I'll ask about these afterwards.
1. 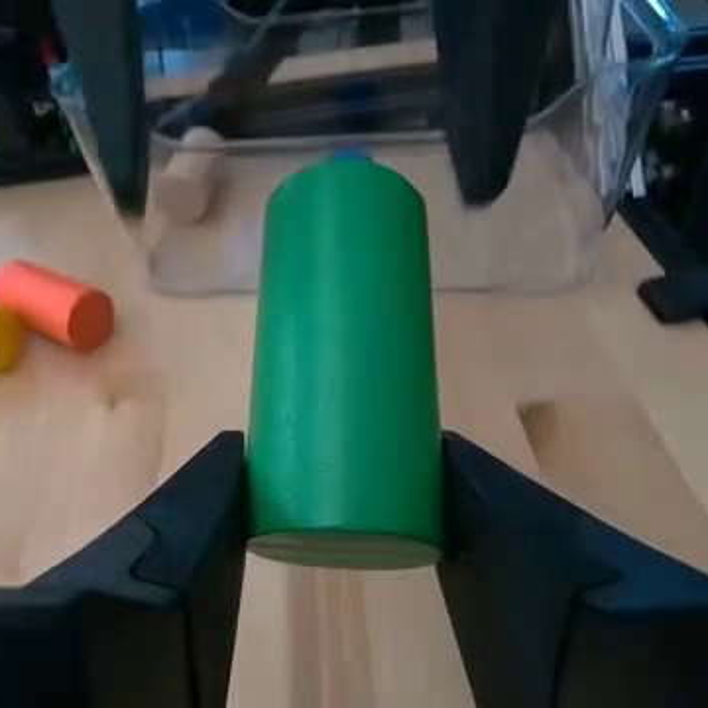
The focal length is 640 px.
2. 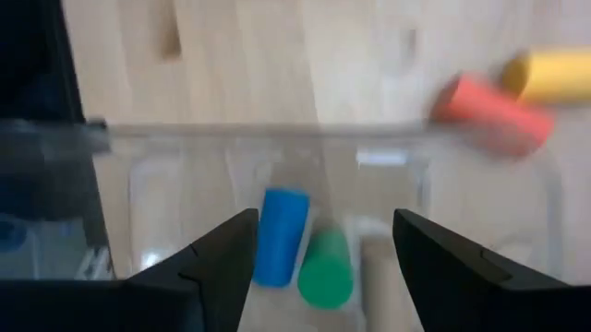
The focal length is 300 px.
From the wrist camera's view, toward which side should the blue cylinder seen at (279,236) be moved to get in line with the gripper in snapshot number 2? right
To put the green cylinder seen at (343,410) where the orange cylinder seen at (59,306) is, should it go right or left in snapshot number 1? left
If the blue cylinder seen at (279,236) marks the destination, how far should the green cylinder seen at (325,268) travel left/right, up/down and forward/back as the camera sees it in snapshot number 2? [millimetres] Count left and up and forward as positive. 28, 13, 23
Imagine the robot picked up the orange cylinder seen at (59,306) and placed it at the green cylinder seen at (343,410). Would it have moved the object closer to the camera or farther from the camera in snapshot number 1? closer
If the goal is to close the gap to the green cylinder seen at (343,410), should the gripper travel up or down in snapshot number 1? up
